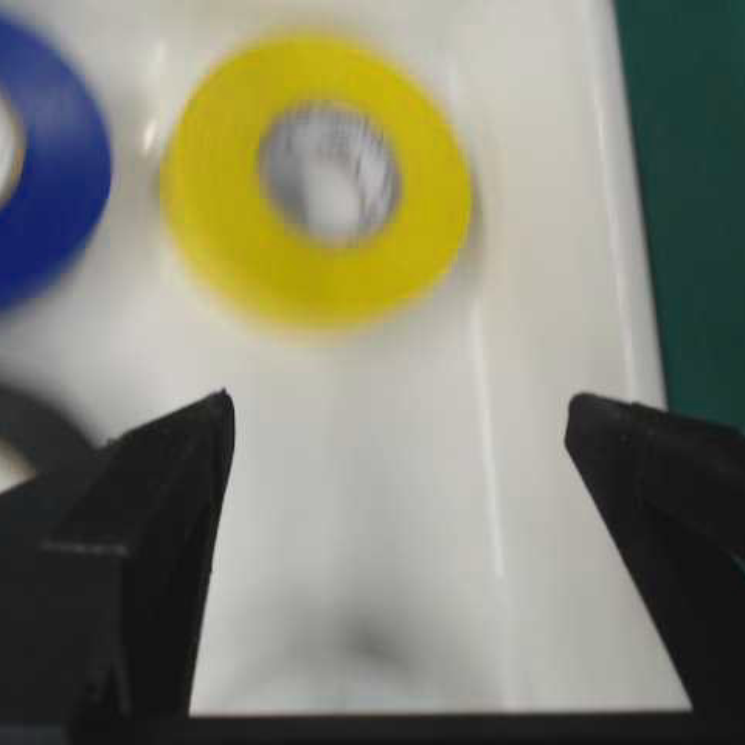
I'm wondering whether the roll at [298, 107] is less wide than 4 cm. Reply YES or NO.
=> NO
